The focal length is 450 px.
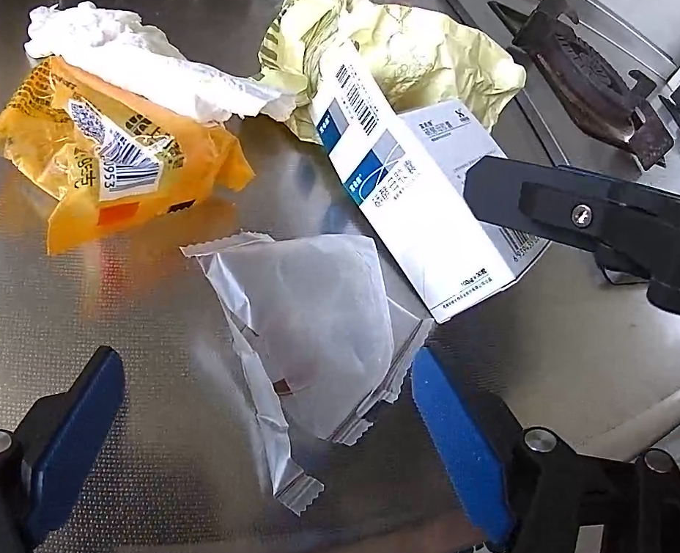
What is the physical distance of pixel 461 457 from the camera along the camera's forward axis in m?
0.09

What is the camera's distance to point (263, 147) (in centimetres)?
18.6

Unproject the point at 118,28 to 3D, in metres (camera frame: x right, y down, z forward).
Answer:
(-0.079, -0.091, 0.133)

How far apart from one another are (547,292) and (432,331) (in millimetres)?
83

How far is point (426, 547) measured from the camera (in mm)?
134

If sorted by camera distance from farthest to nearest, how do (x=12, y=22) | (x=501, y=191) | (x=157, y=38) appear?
(x=12, y=22)
(x=157, y=38)
(x=501, y=191)

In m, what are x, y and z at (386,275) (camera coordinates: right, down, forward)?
(0.018, 0.000, 0.177)

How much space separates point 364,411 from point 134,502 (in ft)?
0.26

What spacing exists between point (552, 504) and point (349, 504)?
3.34 inches

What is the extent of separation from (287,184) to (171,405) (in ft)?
0.33

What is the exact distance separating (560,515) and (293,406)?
9.4 cm

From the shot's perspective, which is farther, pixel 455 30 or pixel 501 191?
pixel 455 30

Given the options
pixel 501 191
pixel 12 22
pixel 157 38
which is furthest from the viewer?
pixel 12 22

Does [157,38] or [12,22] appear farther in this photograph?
[12,22]

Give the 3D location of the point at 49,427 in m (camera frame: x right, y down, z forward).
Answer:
(-0.054, 0.031, 0.070)

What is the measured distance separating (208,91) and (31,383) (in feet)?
0.34

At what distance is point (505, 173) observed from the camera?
115 mm

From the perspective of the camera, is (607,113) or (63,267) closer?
(63,267)

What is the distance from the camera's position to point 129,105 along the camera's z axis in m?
0.12

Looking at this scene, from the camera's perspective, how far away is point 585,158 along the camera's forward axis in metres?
0.29

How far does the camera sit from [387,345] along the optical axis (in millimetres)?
150

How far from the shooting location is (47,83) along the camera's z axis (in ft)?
0.39

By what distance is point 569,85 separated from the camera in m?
0.35
